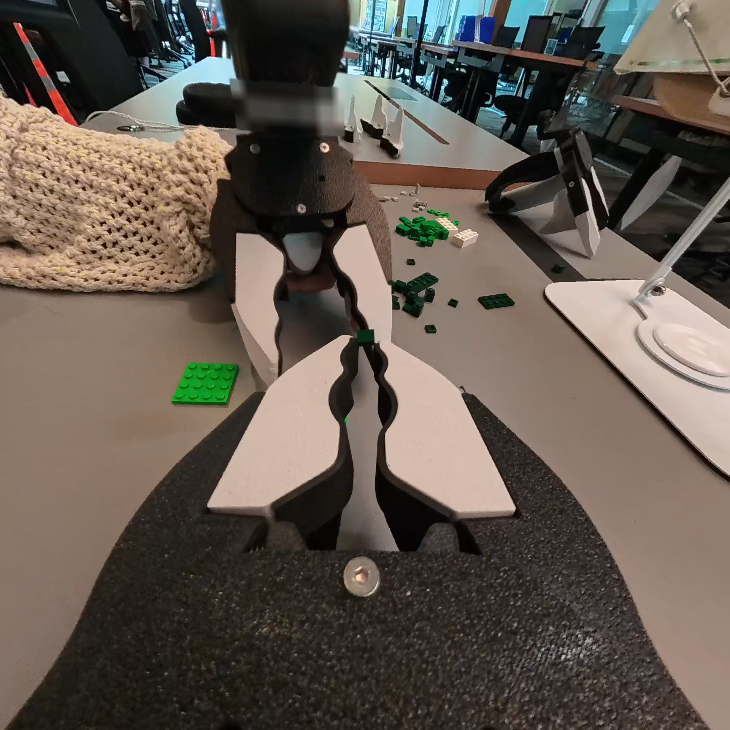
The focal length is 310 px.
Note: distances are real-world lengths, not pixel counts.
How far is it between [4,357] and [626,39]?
20.026 feet

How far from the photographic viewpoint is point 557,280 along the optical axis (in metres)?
0.343

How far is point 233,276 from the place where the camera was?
0.560 feet

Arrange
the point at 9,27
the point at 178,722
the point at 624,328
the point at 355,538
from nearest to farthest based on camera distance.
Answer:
the point at 178,722
the point at 355,538
the point at 624,328
the point at 9,27

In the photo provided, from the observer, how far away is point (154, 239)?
24.3 cm

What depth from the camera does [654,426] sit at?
217mm

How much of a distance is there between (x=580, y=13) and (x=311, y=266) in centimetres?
681.6

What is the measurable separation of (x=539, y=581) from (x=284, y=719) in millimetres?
43

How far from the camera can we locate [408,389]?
0.097 m

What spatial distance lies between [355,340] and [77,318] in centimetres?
23.5

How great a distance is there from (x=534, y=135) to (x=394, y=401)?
4925 mm

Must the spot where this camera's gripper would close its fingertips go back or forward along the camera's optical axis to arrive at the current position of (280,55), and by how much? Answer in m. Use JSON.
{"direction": "back", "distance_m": 0.027}

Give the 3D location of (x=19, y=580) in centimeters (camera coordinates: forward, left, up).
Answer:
(12.6, 14.3, -8.9)

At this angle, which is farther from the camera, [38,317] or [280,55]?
[38,317]

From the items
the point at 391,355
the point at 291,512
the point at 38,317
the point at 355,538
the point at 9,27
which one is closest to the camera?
the point at 291,512

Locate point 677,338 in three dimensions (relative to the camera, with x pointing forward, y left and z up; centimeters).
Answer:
(26.9, -27.4, 2.3)

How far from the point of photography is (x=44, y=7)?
0.481 m

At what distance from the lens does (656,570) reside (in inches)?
6.07

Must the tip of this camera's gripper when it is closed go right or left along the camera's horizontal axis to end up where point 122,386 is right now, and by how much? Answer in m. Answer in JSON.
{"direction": "left", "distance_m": 0.153}

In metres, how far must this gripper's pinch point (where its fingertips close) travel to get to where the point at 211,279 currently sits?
0.203

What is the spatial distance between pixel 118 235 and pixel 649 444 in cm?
41.3

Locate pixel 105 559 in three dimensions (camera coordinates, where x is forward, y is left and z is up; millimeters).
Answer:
(134, 113, -85)

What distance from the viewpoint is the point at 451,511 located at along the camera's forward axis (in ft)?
0.206

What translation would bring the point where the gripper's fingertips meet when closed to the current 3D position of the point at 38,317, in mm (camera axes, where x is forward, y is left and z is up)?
(80, 238, 25)

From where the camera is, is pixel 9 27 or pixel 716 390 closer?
pixel 716 390

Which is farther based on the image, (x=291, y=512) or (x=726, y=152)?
(x=726, y=152)

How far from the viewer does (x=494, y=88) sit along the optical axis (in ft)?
11.397
